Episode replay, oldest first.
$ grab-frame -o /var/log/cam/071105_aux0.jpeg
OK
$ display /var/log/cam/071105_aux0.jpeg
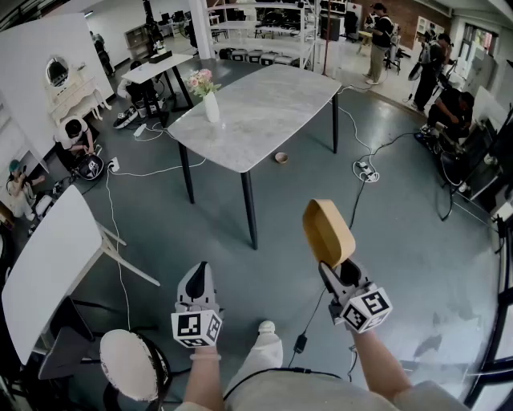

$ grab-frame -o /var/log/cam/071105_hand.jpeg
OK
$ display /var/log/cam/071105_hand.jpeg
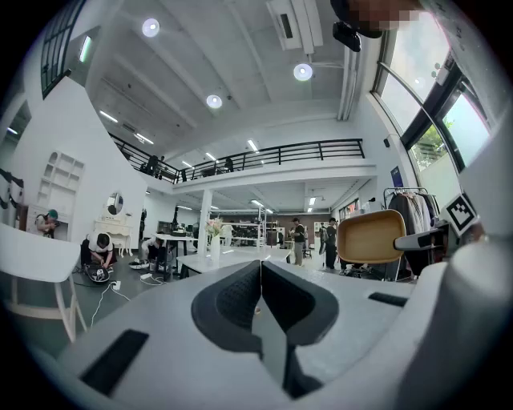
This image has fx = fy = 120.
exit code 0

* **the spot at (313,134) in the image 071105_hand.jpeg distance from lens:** 3.88 m
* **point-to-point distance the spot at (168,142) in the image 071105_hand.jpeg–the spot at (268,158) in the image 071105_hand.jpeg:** 6.31 m
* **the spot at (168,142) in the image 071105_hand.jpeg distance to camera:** 5.69 m
